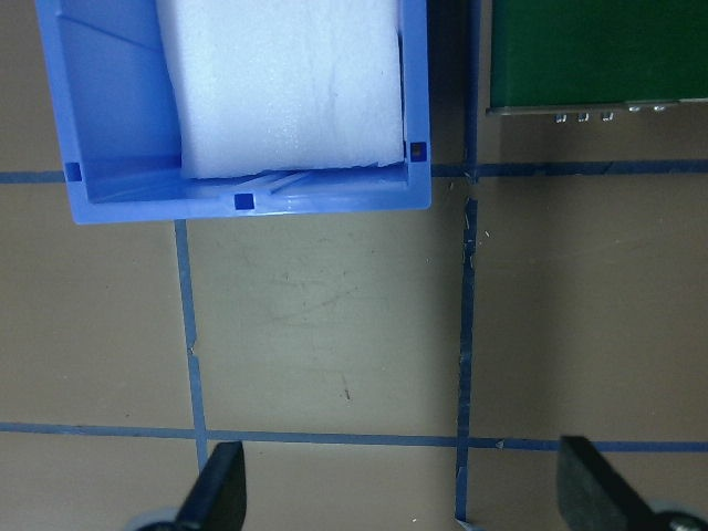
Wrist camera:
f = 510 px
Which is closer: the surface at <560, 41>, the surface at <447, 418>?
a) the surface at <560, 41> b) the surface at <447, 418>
a
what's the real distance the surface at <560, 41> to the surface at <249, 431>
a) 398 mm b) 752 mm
a
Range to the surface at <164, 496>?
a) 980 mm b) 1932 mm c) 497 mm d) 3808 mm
c
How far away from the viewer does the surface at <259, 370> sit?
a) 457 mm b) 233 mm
a
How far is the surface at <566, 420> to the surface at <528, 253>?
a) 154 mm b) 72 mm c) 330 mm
a
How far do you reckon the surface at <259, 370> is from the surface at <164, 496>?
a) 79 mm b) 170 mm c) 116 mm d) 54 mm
b
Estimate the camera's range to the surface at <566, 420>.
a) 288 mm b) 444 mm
b
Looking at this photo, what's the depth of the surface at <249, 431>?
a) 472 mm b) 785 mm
a
